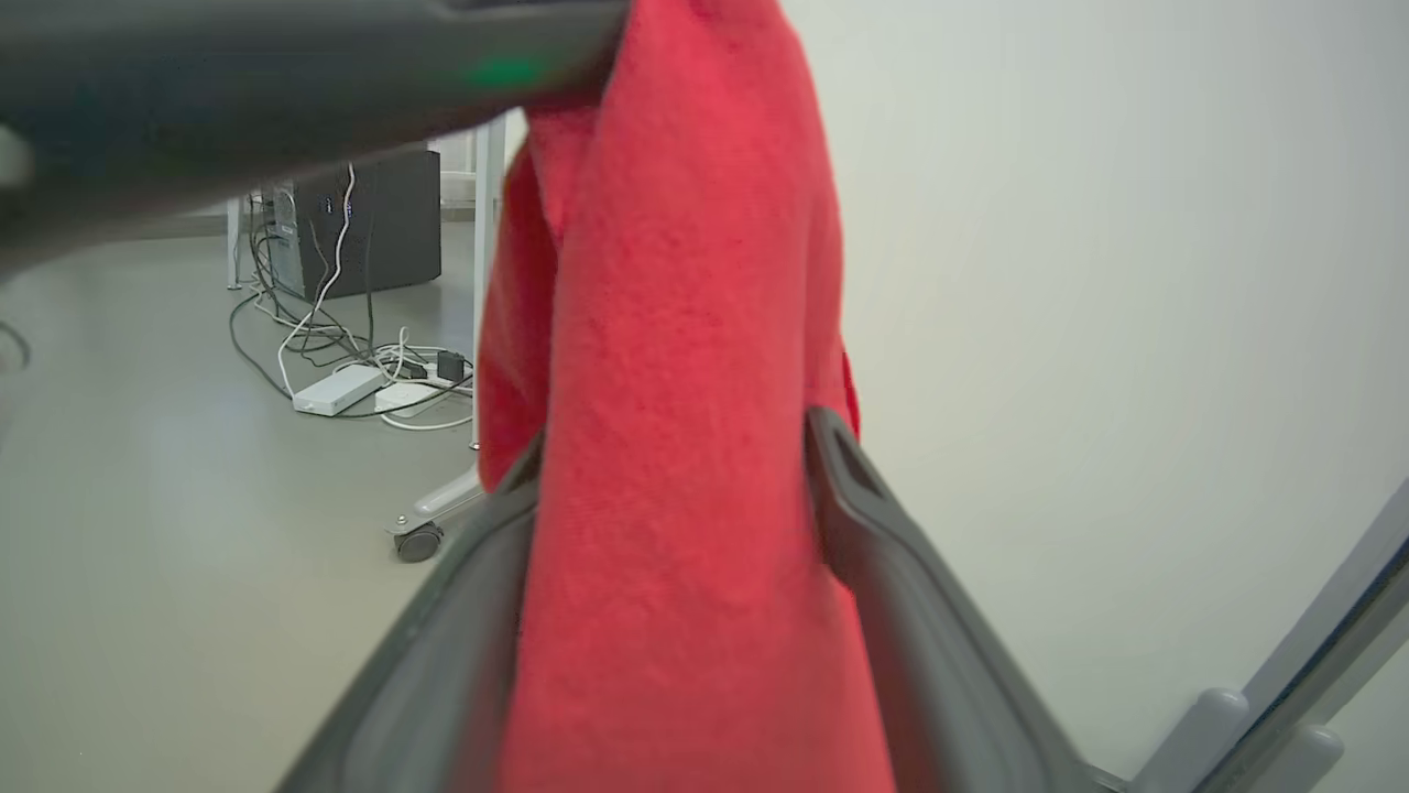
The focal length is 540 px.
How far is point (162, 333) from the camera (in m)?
1.330
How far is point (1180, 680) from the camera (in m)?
0.518
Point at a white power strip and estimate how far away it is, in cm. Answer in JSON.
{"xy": [335, 387], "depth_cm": 117.7}
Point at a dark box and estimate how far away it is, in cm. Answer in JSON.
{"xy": [364, 219], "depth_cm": 175.1}
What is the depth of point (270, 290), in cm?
168.3
